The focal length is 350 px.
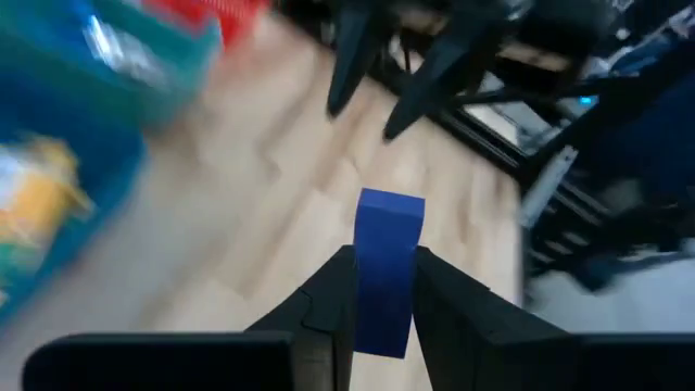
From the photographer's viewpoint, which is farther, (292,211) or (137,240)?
(292,211)

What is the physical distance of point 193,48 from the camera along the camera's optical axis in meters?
0.40

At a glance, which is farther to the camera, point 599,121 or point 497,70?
point 599,121

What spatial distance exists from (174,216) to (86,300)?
0.09m

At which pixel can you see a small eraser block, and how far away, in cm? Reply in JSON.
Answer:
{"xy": [388, 261], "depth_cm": 9.9}

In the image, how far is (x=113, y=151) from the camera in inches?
11.61

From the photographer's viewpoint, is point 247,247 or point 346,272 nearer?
point 346,272

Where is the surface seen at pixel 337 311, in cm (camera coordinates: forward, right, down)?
(6.7, -0.2, 2.1)

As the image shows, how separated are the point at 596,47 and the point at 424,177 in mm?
352

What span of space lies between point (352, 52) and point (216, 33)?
0.27m

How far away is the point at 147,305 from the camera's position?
10.88 inches

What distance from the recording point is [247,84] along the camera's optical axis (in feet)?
1.52

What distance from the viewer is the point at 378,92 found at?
0.59 metres

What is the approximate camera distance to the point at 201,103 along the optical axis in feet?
1.35

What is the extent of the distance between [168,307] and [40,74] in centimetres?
22.5

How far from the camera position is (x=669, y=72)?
468mm

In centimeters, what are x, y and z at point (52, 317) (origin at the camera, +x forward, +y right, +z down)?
(24.7, -21.1, 8.4)

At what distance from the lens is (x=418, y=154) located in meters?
0.55
